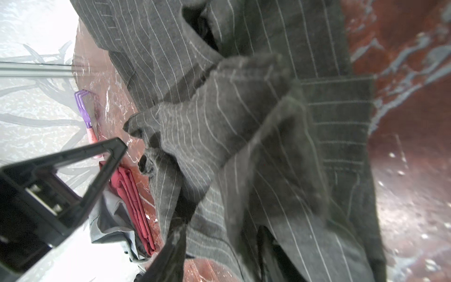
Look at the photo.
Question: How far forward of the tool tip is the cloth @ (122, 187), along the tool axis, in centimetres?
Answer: around 25.2cm

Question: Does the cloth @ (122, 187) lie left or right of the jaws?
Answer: left

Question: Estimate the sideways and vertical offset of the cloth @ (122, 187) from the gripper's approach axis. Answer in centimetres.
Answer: 24.2cm to the left, 18.9cm down

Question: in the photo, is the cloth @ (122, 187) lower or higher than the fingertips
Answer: higher

